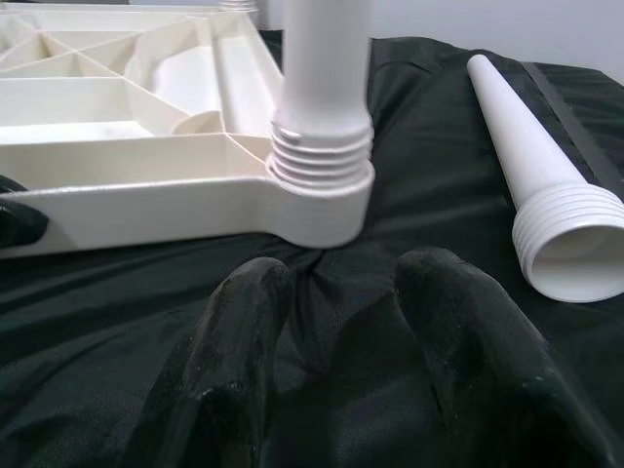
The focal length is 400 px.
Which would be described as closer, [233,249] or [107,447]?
[107,447]

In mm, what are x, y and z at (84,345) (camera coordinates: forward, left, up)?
(134, 77, -40)

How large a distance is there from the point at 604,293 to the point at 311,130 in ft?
0.43

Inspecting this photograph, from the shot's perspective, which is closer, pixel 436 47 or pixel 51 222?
pixel 51 222

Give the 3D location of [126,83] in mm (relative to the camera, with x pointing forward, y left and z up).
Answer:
(251, 117, 92)

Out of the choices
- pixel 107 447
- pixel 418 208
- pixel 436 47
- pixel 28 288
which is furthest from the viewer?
pixel 436 47

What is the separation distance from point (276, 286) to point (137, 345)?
7.7 cm

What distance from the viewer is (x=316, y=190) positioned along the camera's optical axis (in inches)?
6.41

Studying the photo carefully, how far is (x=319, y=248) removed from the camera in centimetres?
18.0

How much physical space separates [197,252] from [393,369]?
9.6cm

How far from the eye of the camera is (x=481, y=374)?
6.3 centimetres

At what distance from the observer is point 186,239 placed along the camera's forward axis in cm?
18.0

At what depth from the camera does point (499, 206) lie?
0.22 meters

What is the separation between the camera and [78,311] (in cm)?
14.6

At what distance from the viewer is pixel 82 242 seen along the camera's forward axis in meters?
0.17

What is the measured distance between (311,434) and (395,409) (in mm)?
26

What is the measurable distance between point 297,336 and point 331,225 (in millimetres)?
53

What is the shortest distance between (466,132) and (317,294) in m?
0.20

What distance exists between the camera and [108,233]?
0.17m

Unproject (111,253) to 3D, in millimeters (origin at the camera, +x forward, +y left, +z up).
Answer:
(169, 85, -11)

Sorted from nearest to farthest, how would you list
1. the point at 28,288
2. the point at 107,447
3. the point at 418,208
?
the point at 107,447 → the point at 28,288 → the point at 418,208

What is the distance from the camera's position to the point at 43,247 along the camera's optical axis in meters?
0.16

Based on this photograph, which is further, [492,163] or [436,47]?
[436,47]
